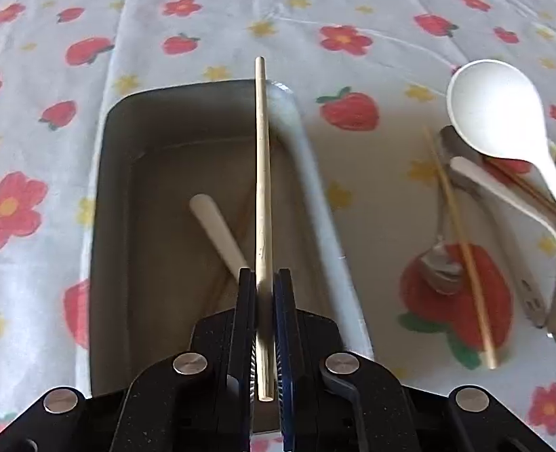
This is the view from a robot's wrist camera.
Operator: Give the 3D distance separating point x=316, y=100 and point x=406, y=370. (Unit: metres)
Robot: Close to 0.219 m.
Operator: need distance point x=334, y=251 to point x=501, y=213
(Unit: metres)
Robot: They're about 0.155 m apart.
Operator: What is the distance between the camera and point x=59, y=328 in metres?
Robot: 0.220 m.
Operator: Please compare point x=501, y=213 and point x=114, y=255 and say which is nearer to the camera.
Robot: Looks like point x=114, y=255.
Operator: Give me the range from the camera to point x=316, y=100. (Unit: metres)
Robot: 0.330 m.
Operator: Point x=474, y=37 vs point x=406, y=370: is the first one nearer the camera?
Robot: No
